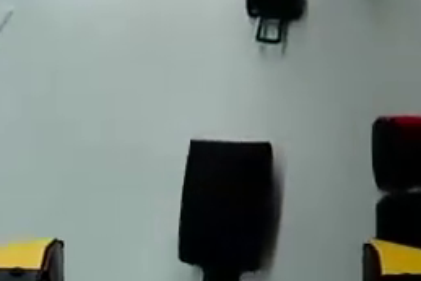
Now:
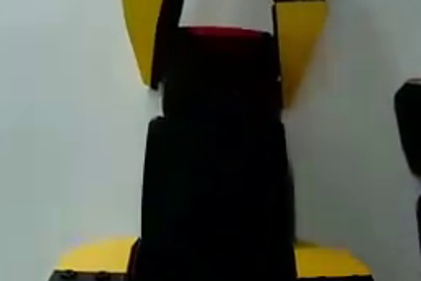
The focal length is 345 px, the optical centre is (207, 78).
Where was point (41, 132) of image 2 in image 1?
[120, 146]
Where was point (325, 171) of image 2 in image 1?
[311, 180]
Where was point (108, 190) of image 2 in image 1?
[164, 185]
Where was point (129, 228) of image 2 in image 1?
[175, 209]
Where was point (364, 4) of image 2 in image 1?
[366, 51]
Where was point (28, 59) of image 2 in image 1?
[110, 94]
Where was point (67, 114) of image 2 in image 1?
[139, 134]
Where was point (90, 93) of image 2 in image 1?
[155, 120]
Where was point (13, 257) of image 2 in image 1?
[97, 227]
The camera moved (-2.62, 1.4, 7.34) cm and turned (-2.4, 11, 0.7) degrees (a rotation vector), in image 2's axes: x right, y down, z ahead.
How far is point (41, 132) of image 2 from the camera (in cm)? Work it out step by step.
Match in image 1: (120, 146)
Lens distortion: too large to triangulate
Depth by eye ≈ 15.1 cm
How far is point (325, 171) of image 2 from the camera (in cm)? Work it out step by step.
Match in image 1: (311, 180)
Lens distortion: too large to triangulate
Depth by eye ≈ 14.1 cm
